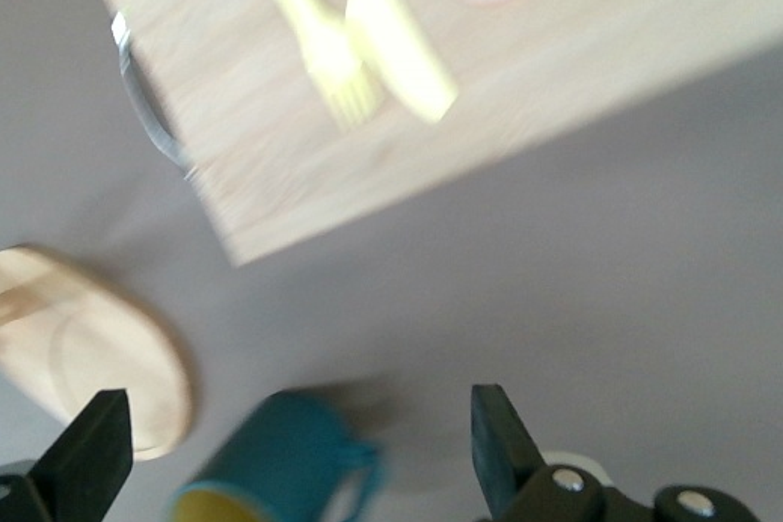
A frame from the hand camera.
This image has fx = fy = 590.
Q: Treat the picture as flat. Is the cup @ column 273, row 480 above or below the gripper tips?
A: below
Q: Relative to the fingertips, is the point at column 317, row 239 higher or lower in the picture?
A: higher
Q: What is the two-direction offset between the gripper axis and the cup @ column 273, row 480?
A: 2.4 centimeters to the left, then 11.7 centimeters down
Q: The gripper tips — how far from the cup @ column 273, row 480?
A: 18.2 centimeters
